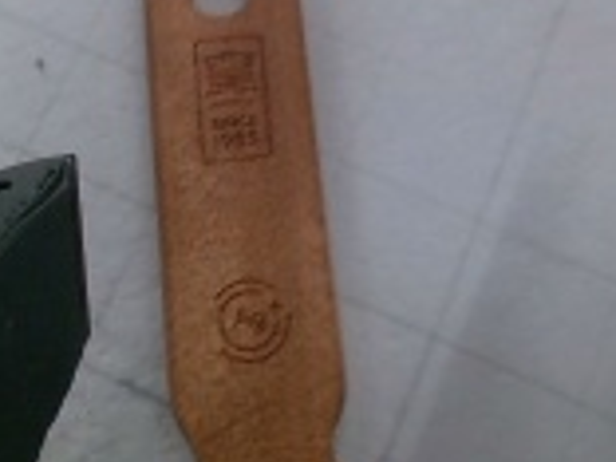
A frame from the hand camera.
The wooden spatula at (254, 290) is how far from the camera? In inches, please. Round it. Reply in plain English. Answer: The wooden spatula at (254, 290) is at a depth of 5in.
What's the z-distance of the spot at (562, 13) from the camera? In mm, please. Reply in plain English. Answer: Looking through the camera, the spot at (562, 13) is about 143mm away.
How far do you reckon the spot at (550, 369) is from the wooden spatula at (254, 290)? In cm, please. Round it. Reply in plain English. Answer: A string stretched from the spot at (550, 369) to the wooden spatula at (254, 290) would measure 5cm.
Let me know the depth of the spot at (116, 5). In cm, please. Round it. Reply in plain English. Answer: The range from the camera to the spot at (116, 5) is 14cm.
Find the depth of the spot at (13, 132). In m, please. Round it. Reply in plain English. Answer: Seen from the camera, the spot at (13, 132) lies at a depth of 0.14m.
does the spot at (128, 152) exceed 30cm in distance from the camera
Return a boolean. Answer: False
